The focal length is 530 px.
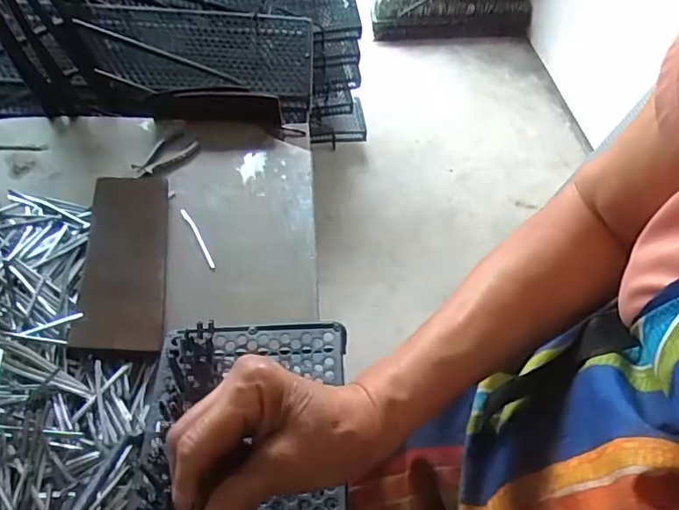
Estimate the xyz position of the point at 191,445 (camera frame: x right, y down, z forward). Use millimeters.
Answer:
(-72, 93, 258)

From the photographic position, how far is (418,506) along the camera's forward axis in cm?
42.3

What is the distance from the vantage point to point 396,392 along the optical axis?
0.30 metres

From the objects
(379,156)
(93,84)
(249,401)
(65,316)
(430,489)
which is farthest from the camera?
(379,156)

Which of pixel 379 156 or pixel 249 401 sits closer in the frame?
pixel 249 401

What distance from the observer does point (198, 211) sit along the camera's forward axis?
2.124ft

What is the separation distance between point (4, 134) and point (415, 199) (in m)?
0.95

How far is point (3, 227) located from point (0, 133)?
23.5 centimetres

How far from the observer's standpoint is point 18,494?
1.265 ft

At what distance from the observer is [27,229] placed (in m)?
0.62

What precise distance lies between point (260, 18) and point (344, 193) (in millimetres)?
608

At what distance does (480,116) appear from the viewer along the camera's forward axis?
172.1 centimetres

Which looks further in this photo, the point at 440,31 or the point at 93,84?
the point at 440,31

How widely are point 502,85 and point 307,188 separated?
1403 mm

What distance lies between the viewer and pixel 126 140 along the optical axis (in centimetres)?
75.1

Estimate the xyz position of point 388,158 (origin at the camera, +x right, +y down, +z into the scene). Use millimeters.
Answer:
(145, -282, 1555)

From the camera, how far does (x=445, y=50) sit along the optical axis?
1961mm

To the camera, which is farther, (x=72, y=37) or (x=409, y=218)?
(x=409, y=218)

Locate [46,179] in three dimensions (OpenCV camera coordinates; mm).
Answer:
(-381, -98, 688)

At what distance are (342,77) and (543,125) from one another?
70.5cm

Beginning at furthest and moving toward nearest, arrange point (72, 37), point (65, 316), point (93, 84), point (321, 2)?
point (321, 2) > point (93, 84) > point (72, 37) > point (65, 316)

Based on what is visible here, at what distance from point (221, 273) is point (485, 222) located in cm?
93.2

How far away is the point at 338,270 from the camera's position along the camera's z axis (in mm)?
1229
